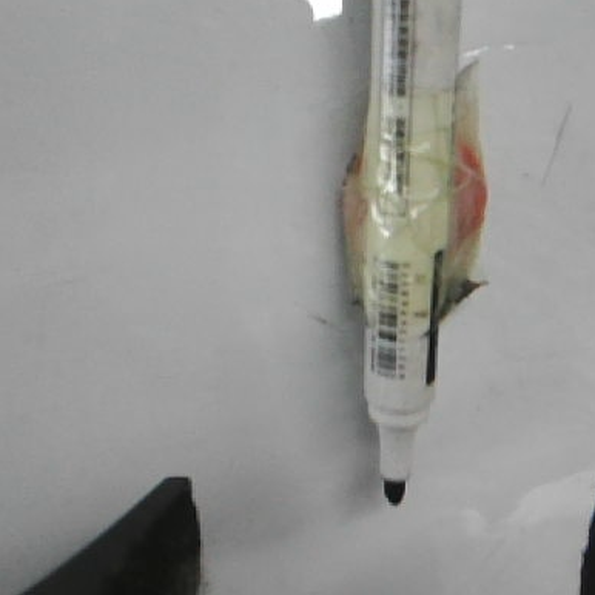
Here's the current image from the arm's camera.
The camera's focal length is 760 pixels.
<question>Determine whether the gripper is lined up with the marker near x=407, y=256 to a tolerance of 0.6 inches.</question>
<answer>no</answer>
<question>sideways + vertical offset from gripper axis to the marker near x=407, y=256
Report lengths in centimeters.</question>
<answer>0.3 centimeters to the right; 3.4 centimeters up</answer>
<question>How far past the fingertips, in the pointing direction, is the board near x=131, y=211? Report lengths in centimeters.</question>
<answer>about 5.1 centimeters</answer>
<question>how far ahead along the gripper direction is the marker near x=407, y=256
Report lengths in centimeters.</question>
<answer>about 3.6 centimeters</answer>
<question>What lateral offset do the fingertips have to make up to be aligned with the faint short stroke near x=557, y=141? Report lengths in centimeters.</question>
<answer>3.6 centimeters to the right</answer>
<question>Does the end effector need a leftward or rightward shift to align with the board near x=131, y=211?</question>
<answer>left</answer>
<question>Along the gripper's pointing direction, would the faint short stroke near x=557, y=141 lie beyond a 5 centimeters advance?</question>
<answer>yes</answer>
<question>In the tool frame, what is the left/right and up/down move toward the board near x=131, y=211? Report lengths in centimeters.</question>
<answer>5.0 centimeters to the left; 3.9 centimeters up</answer>
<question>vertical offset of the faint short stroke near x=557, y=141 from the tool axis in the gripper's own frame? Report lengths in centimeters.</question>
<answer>5.0 centimeters up</answer>
